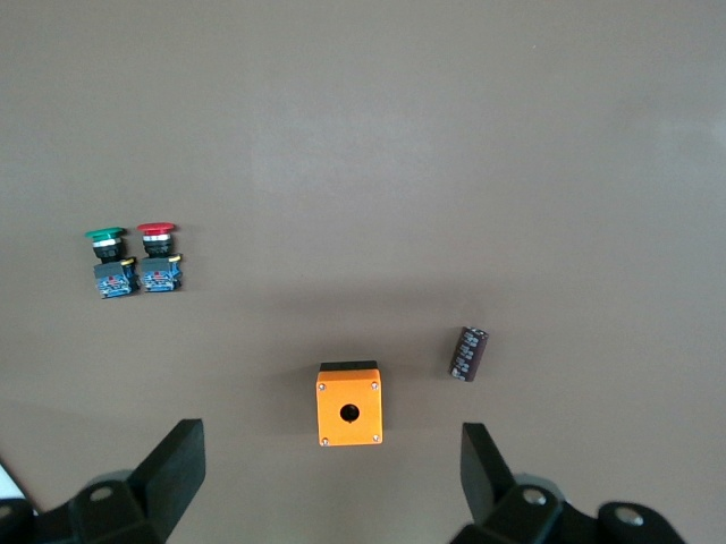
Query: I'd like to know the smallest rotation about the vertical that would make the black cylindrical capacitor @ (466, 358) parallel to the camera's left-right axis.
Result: 72 degrees
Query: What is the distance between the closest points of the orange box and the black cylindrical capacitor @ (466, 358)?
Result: 9.1 centimeters
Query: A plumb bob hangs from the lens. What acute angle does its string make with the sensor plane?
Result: 81 degrees
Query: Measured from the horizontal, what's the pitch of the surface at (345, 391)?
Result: 3 degrees
